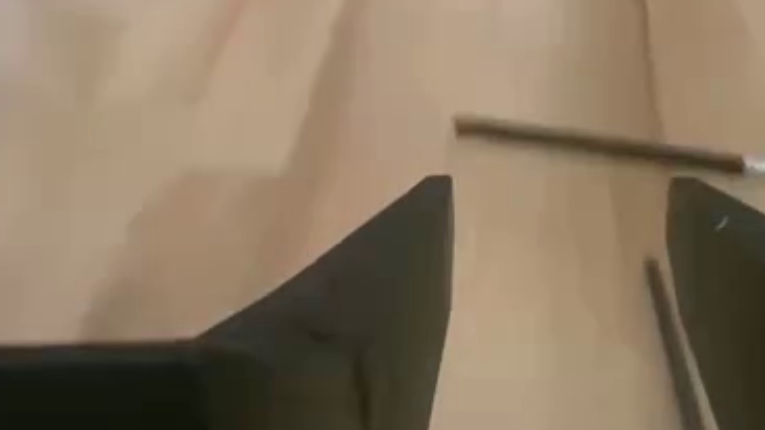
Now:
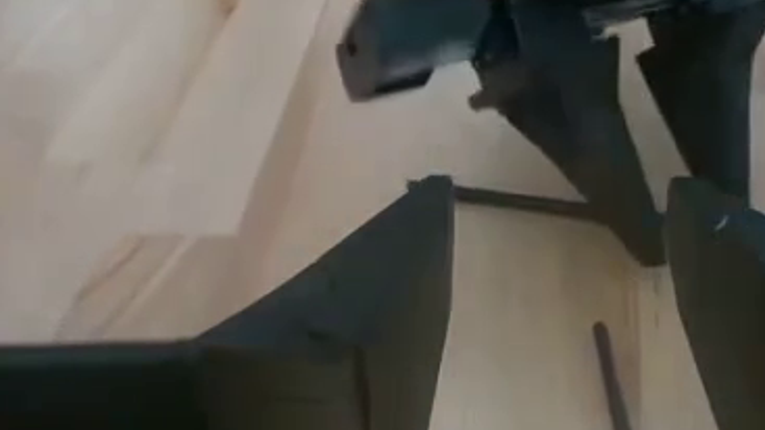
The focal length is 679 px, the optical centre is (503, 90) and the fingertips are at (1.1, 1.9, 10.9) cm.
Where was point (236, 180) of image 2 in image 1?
[282, 121]
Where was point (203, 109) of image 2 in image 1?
[245, 53]
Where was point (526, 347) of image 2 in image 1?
[576, 281]
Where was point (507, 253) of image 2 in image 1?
[553, 186]
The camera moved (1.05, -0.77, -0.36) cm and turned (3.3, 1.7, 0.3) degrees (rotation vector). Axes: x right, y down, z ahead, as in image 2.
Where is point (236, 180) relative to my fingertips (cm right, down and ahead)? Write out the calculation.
In image 1: (282, 121)
Lens distortion: small
Corrected for the turn = (282, 121) rotated by (-3.3, -1.7, -0.3) degrees = (259, 162)
Shift in x = 259 - 236 = 23 px
Pixels from centre = 259 - 503 = -244 px
Depth = (focal length × move right - pixels from centre × move ahead) / shift = (679 × 1.05 - (-244) × (-0.36)) / 23 = (712.95 - 87.84) / 23 = 625.11 / 23 = 27.2 cm
Right of the camera = (x - centre x) × depth / focal length = (236 - 503) × 27.2 / 679 = -10.7 cm
Down from the camera = (y - centre y) × depth / focal length = (180 - 90) × 27.2 / 679 = 3.6 cm
From the fingertips = (right, down, depth) - fingertips = (-10.7, 3.6, 27.2) - (1.1, 1.9, 10.9) = (-11.8, 1.7, 16.3) cm
If I closed now, would that point be between the fingertips? no
